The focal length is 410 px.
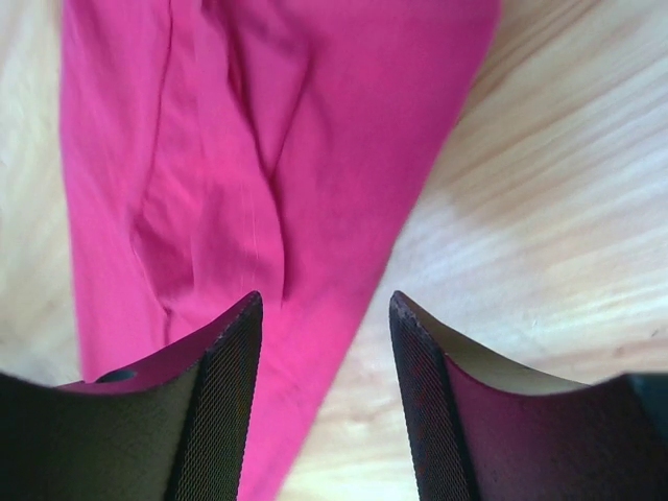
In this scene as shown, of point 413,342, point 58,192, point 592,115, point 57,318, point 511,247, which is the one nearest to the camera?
point 413,342

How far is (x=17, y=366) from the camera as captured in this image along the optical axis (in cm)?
51.2

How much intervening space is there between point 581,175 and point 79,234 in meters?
0.336

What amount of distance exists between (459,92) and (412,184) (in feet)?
0.138

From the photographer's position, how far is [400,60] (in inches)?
6.31

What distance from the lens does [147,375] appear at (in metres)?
0.077

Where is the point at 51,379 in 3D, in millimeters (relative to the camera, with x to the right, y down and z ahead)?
(-330, 155, 474)

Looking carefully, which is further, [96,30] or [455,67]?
[96,30]

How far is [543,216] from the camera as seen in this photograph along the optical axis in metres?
0.161

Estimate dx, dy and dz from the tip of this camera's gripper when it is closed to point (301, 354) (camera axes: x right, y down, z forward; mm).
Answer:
(-17, 47, 108)

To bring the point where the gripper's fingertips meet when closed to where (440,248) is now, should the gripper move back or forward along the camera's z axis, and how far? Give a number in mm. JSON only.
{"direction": "forward", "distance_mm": 38}

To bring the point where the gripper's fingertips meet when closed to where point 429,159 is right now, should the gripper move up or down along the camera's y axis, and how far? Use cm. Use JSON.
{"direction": "up", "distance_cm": 5.9}

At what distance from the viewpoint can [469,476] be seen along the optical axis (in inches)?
2.70

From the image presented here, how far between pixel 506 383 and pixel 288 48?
16.3 centimetres

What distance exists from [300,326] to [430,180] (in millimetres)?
121

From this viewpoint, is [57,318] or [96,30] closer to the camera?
[96,30]

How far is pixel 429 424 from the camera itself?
95 millimetres

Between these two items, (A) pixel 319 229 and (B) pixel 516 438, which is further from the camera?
(A) pixel 319 229

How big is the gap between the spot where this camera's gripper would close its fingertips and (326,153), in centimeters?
7.7

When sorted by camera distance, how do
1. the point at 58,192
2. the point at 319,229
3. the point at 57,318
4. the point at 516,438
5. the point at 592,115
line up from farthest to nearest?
the point at 57,318 > the point at 58,192 > the point at 319,229 > the point at 592,115 > the point at 516,438

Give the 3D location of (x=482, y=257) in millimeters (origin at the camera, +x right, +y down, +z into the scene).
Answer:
(68, 4, 179)

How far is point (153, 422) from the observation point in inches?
2.37

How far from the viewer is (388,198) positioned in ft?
0.615

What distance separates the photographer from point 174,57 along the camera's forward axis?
0.676 ft

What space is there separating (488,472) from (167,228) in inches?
9.37

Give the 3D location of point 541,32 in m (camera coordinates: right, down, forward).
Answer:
(0.074, -0.075, 0.139)

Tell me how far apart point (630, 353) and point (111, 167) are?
11.79 inches
